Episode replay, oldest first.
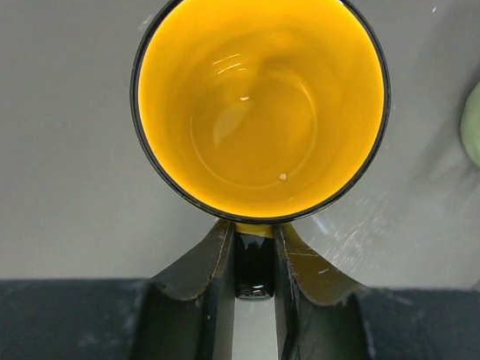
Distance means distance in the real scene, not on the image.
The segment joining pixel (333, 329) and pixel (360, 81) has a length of 10 centimetres.
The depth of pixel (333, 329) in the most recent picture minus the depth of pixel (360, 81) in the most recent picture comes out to -8 centimetres.
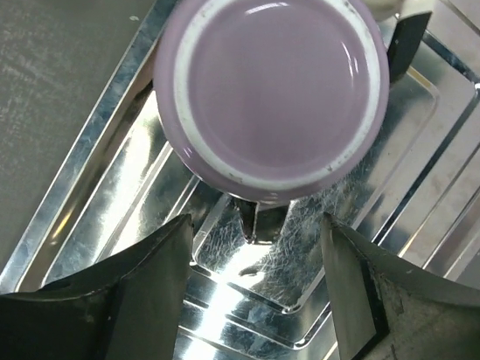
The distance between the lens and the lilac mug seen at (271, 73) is 11 centimetres.
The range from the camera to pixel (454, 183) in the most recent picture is 23 centimetres.
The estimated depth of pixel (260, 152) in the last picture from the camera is 12 centimetres.
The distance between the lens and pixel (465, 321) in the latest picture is 5 centimetres.
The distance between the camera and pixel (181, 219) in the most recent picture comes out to 14 centimetres.
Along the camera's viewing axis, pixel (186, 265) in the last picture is 14 centimetres out.
